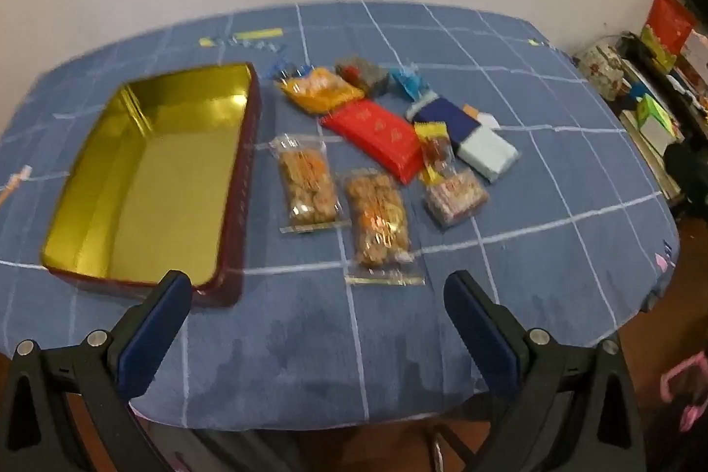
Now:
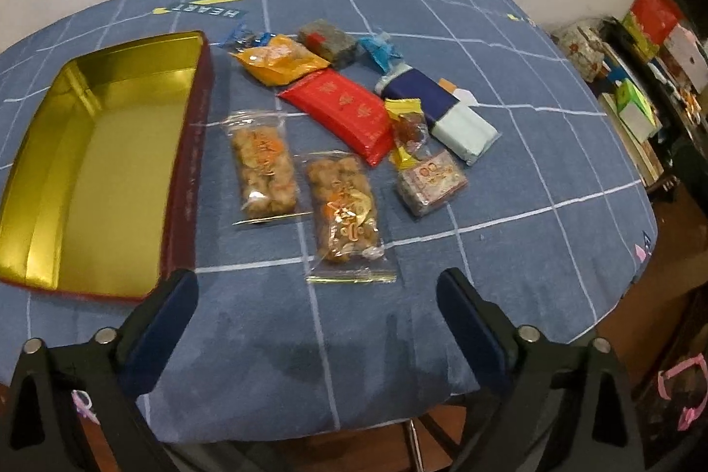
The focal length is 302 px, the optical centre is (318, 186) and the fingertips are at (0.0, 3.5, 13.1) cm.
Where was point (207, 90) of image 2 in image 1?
[256, 116]
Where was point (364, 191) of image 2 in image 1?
[396, 204]
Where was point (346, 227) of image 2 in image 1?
[380, 234]
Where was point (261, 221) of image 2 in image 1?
[305, 230]
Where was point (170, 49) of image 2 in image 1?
[220, 78]
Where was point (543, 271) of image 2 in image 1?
[563, 278]
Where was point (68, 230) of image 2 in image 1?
[119, 234]
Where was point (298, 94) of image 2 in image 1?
[338, 120]
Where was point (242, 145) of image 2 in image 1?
[289, 163]
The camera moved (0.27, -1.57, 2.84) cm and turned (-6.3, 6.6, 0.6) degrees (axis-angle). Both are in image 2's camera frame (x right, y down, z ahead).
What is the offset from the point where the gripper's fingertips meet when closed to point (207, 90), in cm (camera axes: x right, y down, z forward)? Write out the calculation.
Same point in image 1: (256, 116)
Lens distortion: too large to triangulate
Depth ≈ 24.6 cm
Right of the camera ≈ -9.9 cm
Down from the camera ≈ -8.5 cm
Offset = (right, down, depth) - fingertips = (-9.9, -8.5, 24.6) - (0.0, 3.5, 13.1) = (-9.9, -12.0, 11.5) cm
Between the fingers? no
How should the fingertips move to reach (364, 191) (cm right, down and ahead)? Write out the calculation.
Same point in image 1: (396, 204)
Lens distortion: small
With the camera's turn undone = (396, 204) rotated by (6.3, -6.6, -0.6) degrees = (360, 170)
Parallax in y = 170 - 191 = -21 px
Pixels from centre = 170 - 186 = -16 px
Depth = (focal length · move down - pixels from centre · move ahead) / parallax = (302 · (-1.57) - (-16) · 2.84) / (-21) = (-474.14 - (-45.44)) / (-21) = -428.7 / (-21) = 20.4 cm
Right of the camera = (x - centre x) · depth / focal length = (364 - 318) · 20.4 / 302 = 3.1 cm
Down from the camera = (y - centre y) · depth / focal length = (191 - 186) · 20.4 / 302 = 0.3 cm
Offset = (right, down, depth) - fingertips = (3.1, 0.3, 20.4) - (0.0, 3.5, 13.1) = (3.1, -3.2, 7.3) cm
Between the fingers? no
